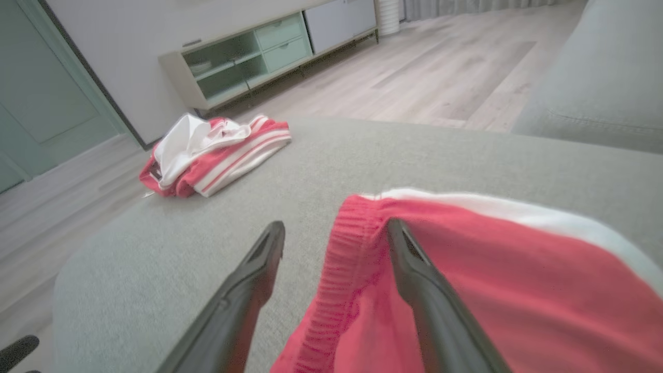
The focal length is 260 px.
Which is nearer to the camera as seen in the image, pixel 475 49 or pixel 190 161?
pixel 190 161

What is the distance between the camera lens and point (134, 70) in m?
1.602

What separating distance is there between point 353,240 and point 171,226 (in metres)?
0.277

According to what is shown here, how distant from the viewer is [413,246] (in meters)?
0.090

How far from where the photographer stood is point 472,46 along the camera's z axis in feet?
5.913

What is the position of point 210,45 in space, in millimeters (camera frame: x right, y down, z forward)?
(-794, -1057, 1635)

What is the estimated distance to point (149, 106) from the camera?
1.725m

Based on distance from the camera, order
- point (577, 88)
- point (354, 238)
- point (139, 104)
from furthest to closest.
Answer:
point (139, 104) > point (577, 88) > point (354, 238)

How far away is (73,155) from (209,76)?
4.740 ft

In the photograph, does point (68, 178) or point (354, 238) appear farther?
point (68, 178)

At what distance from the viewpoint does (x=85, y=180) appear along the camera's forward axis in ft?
5.480

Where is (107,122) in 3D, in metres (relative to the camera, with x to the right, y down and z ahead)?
(-1.923, -0.730, 2.119)

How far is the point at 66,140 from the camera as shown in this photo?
196.6cm

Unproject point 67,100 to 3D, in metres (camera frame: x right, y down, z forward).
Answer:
(-2.071, -0.831, 1.884)

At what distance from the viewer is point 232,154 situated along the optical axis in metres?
0.331

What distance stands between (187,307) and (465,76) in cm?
167.6

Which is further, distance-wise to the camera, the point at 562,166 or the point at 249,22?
the point at 249,22

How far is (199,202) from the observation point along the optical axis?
319 millimetres

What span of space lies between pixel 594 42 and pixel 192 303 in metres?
0.788

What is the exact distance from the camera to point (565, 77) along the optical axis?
40.5 centimetres

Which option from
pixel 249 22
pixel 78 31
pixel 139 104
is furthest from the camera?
pixel 249 22

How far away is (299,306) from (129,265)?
8.73 inches

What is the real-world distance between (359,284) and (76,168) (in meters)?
2.747
